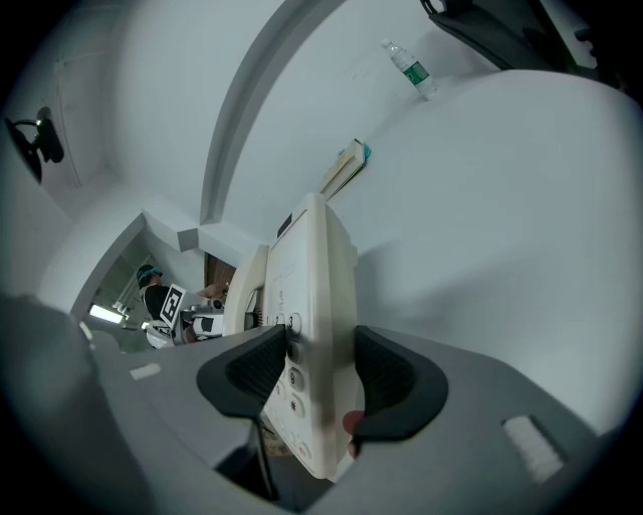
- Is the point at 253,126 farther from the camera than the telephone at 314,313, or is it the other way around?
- The point at 253,126.
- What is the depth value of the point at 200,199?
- Roughly 1032 millimetres.
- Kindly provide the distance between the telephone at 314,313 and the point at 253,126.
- approx 1126 millimetres
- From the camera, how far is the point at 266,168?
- That's 927 millimetres.
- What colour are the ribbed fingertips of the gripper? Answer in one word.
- Black
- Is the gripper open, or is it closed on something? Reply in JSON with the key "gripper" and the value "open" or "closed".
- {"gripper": "closed"}
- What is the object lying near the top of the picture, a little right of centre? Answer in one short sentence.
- It is a clear plastic bottle with a label.
